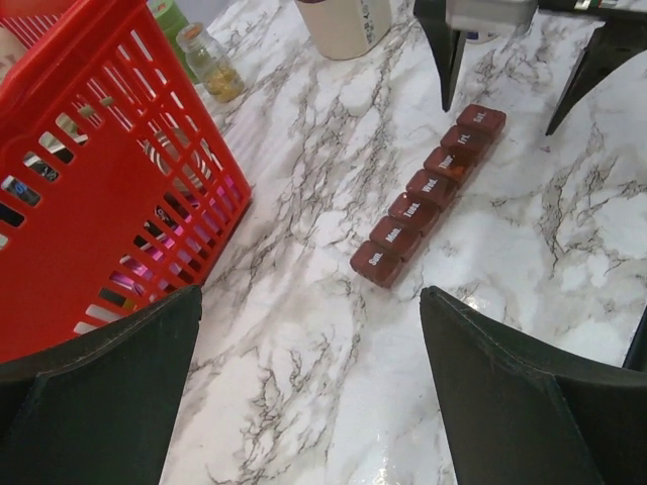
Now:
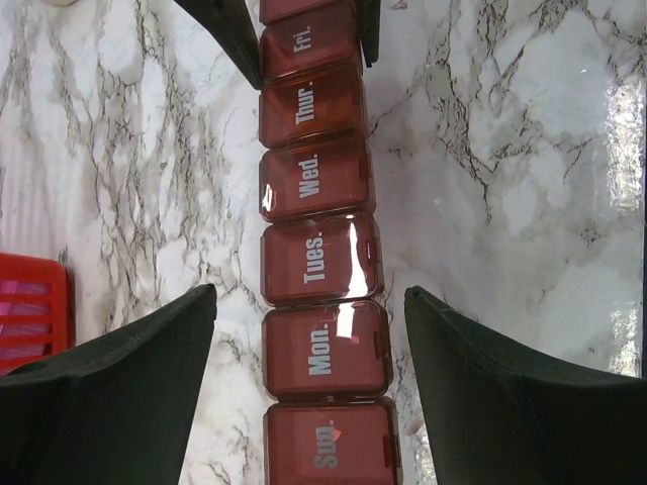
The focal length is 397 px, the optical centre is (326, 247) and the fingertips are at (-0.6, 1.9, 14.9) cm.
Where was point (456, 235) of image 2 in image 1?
[527, 278]
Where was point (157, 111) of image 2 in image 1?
[364, 137]
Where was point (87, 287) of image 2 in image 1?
[257, 213]
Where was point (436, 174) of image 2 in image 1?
[529, 241]
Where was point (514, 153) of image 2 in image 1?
[581, 248]
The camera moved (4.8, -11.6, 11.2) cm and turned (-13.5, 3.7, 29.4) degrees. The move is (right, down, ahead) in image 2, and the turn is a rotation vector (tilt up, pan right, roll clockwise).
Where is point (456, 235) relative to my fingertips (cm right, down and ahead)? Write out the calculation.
Match in image 1: (527, 278)
Lens distortion: small
With the camera's turn undone = (527, 278) rotated by (13.5, -3.7, -29.4) degrees = (469, 90)
Shift in y = 90 - 235 = -145 px
Pixels from centre = 90 - 247 = -157 px
Depth = (focal length * move down - pixels from centre * move ahead) / shift = (397 * (-11.6) - (-157) * 11.2) / (-145) = (-4605.2 - (-1758.4)) / (-145) = -2846.8 / (-145) = 19.6 cm
Right of the camera = (x - centre x) * depth / focal length = (456 - 326) * 19.6 / 397 = 6.4 cm
Down from the camera = (y - centre y) * depth / focal length = (235 - 247) * 19.6 / 397 = -0.6 cm
From the fingertips = (right, down, depth) - fingertips = (6.4, -0.6, 19.6) - (-0.6, 1.9, 14.9) = (7.0, -2.5, 4.7) cm
Between the fingers? no
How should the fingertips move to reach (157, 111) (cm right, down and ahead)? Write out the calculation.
Match in image 1: (364, 137)
Lens distortion: small
With the camera's turn undone = (364, 137) rotated by (13.5, -3.7, -29.4) degrees = (252, 33)
Shift in x = 252 - 157 = 95 px
Pixels from centre = 252 - 326 = -74 px
Depth = (focal length * move right - pixels from centre * move ahead) / shift = (397 * 4.8 - (-74) * 11.2) / 95 = (1905.6 - (-828.8)) / 95 = 2734.4 / 95 = 28.8 cm
Right of the camera = (x - centre x) * depth / focal length = (157 - 326) * 28.8 / 397 = -12.3 cm
Down from the camera = (y - centre y) * depth / focal length = (111 - 247) * 28.8 / 397 = -9.9 cm
From the fingertips = (right, down, depth) - fingertips = (-12.3, -9.9, 28.8) - (-0.6, 1.9, 14.9) = (-11.7, -11.8, 13.9) cm
Between the fingers? no
